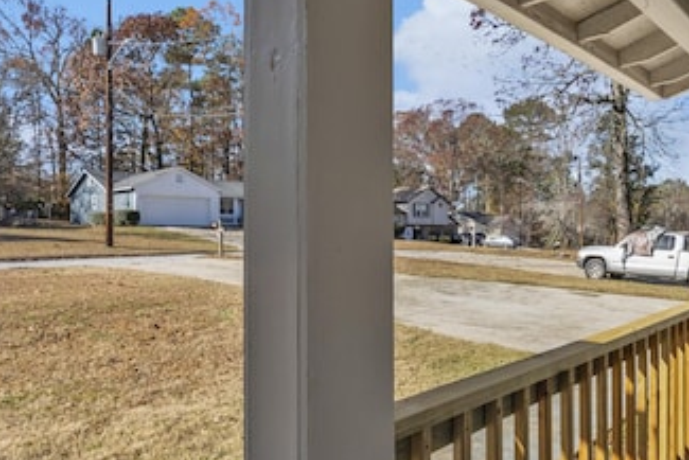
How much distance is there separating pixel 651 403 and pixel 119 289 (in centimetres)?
248

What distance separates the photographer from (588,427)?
1526 mm

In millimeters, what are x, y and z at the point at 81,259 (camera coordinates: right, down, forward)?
(-1019, 118, 2618)

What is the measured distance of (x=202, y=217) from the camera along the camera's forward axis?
2.40m

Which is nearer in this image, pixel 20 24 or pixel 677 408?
pixel 20 24

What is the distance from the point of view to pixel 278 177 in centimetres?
75

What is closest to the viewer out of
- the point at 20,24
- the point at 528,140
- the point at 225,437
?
the point at 20,24

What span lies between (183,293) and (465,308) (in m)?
3.21

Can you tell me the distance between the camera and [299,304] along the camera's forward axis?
2.40ft

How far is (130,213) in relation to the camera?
8.17 feet

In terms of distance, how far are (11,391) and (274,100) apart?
2.14 meters

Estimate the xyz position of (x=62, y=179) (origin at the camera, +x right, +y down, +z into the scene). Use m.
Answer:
(-0.81, -0.16, 1.94)

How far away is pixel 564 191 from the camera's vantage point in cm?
1001

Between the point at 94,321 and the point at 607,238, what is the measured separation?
926 centimetres

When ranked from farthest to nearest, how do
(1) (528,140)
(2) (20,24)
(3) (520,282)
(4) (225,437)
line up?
(1) (528,140) → (3) (520,282) → (4) (225,437) → (2) (20,24)

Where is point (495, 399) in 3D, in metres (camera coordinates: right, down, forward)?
(0.33, 0.37, 1.19)

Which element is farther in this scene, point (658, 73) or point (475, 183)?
point (475, 183)

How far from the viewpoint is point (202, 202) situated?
7.29ft

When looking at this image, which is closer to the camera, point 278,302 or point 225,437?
point 278,302

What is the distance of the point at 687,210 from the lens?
1138cm

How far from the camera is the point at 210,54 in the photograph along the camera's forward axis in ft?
4.60

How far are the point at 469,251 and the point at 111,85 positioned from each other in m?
5.55

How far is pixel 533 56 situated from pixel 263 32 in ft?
27.4
